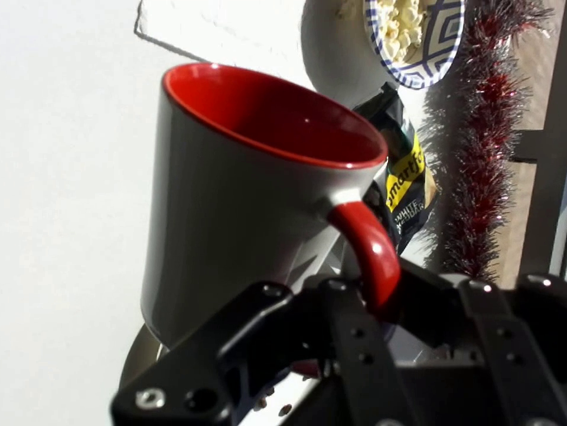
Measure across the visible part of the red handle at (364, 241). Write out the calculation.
Physical span ≈ 3.3 cm
Opposite edges: (347, 202), (391, 299)
Span in pixels = √((391 - 347)² + (299 - 202)²) = 107 px
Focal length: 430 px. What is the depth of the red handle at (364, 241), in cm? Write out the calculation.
Distance = focal length · physical span / span in pixels = 430 · 3.3 / 107 = 13.3 cm
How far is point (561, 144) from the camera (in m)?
0.657
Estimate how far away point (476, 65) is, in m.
0.516
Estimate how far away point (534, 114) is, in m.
0.674
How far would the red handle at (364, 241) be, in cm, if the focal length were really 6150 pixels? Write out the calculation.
Distance = focal length · physical span / span in pixels = 6150 · 3.3 / 107 = 189.7 cm
